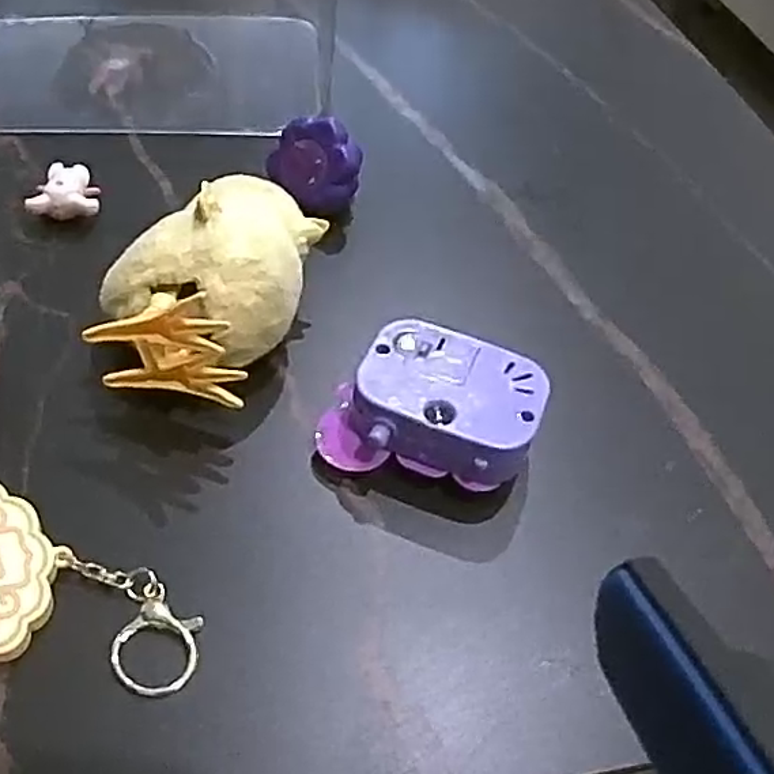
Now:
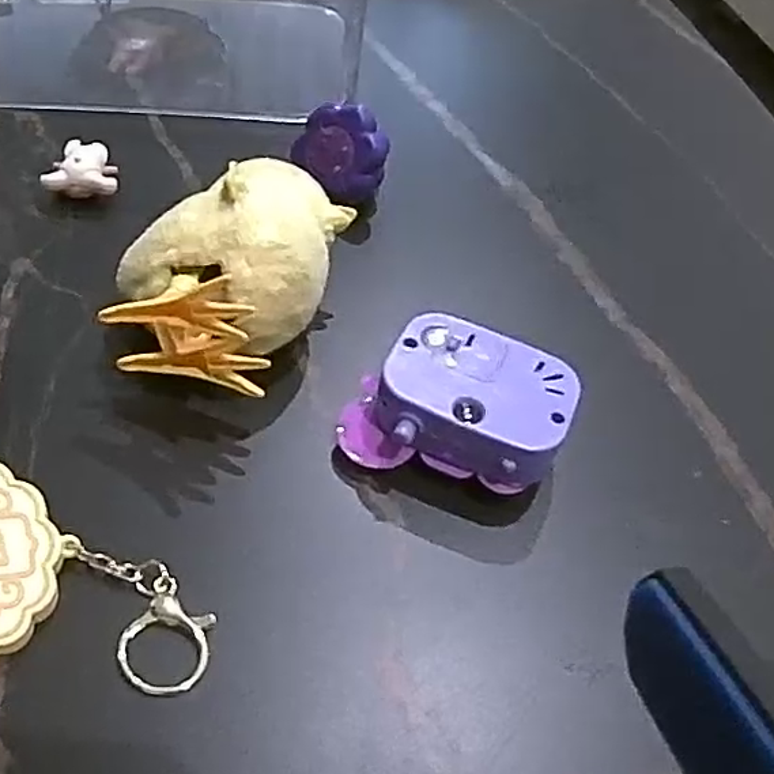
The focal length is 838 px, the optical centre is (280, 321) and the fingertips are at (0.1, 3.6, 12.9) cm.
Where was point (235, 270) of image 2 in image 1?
[210, 286]
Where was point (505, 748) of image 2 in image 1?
[485, 741]
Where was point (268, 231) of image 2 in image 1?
[241, 248]
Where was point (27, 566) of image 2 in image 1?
[23, 577]
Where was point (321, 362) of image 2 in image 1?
[299, 371]
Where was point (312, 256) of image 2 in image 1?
[285, 269]
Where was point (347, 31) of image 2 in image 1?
[320, 44]
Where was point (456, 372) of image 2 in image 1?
[427, 375]
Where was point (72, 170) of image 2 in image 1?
[55, 193]
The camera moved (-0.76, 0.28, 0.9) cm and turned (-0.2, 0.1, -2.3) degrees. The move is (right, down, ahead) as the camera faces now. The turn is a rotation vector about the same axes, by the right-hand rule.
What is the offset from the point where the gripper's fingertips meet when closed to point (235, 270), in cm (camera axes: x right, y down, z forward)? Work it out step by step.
Match in image 1: (210, 286)
Lens distortion: small
With the camera's turn undone = (210, 286) rotated by (0.2, -0.1, 2.3) degrees = (210, 280)
Disparity in x = 210 - 235 = -25 px
Pixels from centre = 210 - 280 = -70 px
Depth = (focal length · move right - pixels from centre · move ahead) / disparity = (838 · (-0.76) - (-70) · 0.9) / (-25) = (-636.88 - (-63)) / (-25) = -573.88 / (-25) = 23.0 cm
Right of the camera = (x - centre x) · depth / focal length = (235 - 280) · 23.0 / 838 = -1.2 cm
Down from the camera = (y - centre y) · depth / focal length = (270 - 321) · 23.0 / 838 = -1.4 cm
From the fingertips = (right, down, depth) - fingertips = (-1.2, -1.4, 23.0) - (0.1, 3.6, 12.9) = (-1.3, -5.0, 10.1) cm
Would the fingertips close on that exact spot? no
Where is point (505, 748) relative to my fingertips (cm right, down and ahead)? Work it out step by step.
Match in image 1: (485, 741)
Lens distortion: too large to triangulate
Depth by eye ≈ 17.8 cm
Right of the camera ≈ 5.4 cm
Down from the camera ≈ 10.3 cm
From the fingertips = (right, down, depth) - fingertips = (5.4, 10.3, 17.8) - (0.1, 3.6, 12.9) = (5.3, 6.7, 4.9) cm
Would the fingertips close on that exact spot? no
